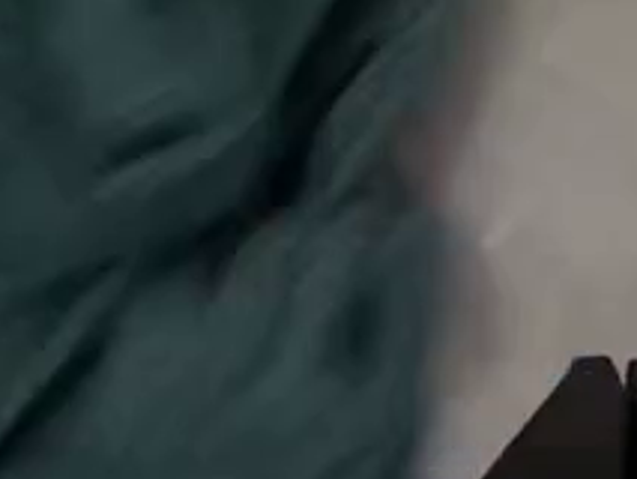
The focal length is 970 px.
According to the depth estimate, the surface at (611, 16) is 10.0 inches from the camera.
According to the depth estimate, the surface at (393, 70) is 10.6 inches from the camera.
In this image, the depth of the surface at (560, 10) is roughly 10.2 inches.
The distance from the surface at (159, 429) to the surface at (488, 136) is 4.7 inches.
